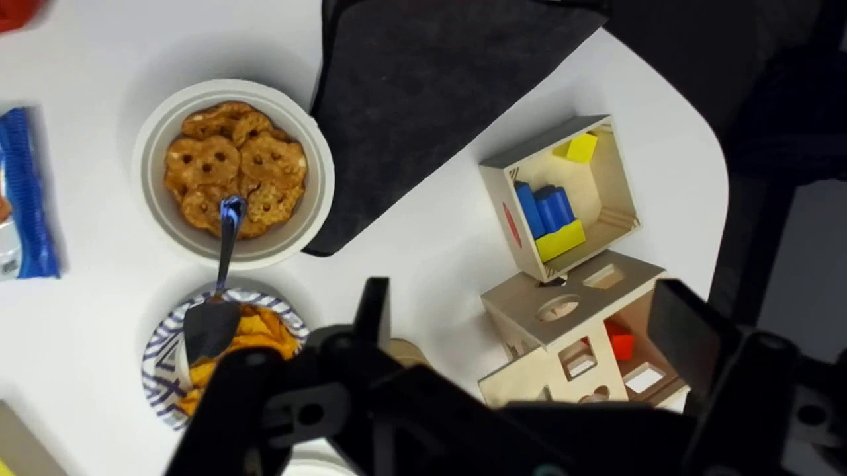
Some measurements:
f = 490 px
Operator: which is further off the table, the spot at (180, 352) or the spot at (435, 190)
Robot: the spot at (180, 352)
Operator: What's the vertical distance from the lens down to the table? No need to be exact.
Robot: 48 cm
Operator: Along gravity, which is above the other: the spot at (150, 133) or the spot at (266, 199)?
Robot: the spot at (150, 133)
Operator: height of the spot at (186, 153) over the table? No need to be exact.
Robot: 4 cm
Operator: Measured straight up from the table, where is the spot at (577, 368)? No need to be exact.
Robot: 12 cm
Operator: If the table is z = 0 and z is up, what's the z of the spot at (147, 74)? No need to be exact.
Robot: 0 cm
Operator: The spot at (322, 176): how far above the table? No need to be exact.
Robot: 6 cm
